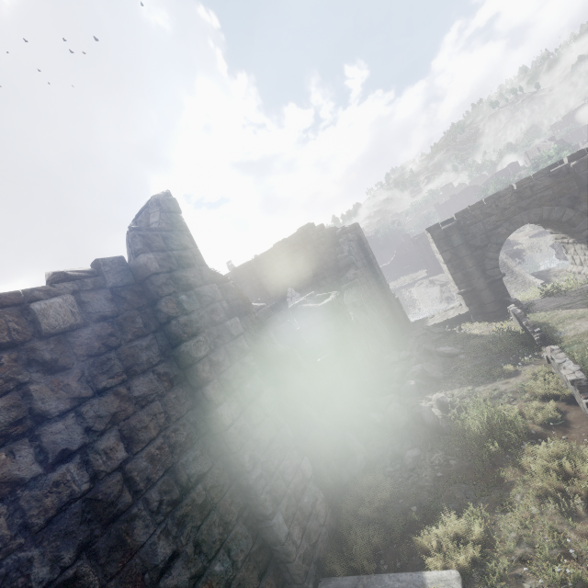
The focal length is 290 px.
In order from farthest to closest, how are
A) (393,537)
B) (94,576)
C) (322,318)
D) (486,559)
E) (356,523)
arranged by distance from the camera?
(322,318) > (356,523) > (393,537) > (486,559) > (94,576)

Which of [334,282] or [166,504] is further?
[334,282]

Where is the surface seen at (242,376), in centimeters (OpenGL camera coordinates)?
(-88, -139, -497)

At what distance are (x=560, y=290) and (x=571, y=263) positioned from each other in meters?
2.89

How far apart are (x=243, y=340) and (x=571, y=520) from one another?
5.15m

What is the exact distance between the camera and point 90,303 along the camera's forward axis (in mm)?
3742

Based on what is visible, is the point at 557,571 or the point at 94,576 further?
the point at 557,571

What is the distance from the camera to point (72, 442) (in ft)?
9.98

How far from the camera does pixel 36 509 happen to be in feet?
8.68

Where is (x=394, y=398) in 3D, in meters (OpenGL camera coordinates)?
(2.74, -2.84, -8.00)

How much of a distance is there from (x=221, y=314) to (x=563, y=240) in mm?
18210

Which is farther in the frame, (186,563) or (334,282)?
(334,282)

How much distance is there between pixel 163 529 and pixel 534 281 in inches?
1010

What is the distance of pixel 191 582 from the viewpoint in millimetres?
3393

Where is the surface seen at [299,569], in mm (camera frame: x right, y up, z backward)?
(73, -3989, -4262)

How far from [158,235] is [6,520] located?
3.66m

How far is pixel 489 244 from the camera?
47.8 ft

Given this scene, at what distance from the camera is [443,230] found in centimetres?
1513

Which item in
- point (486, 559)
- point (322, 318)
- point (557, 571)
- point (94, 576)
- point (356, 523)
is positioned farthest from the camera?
point (322, 318)

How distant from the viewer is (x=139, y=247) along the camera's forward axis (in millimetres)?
4352

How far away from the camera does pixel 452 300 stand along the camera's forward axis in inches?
1335

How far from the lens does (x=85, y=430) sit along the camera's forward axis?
3180 mm

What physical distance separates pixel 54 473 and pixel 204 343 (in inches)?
85.8
